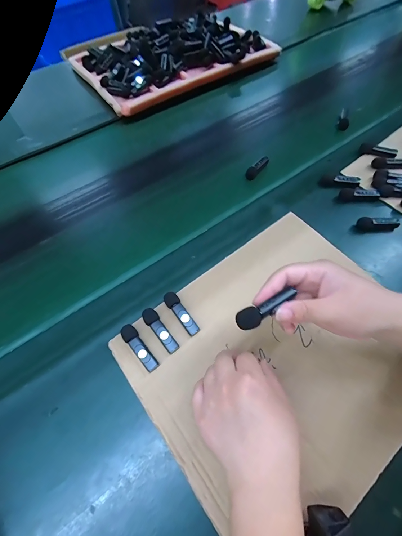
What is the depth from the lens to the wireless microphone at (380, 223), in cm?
41.6
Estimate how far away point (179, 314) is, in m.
0.338
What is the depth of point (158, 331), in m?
0.329
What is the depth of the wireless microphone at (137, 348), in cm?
32.7
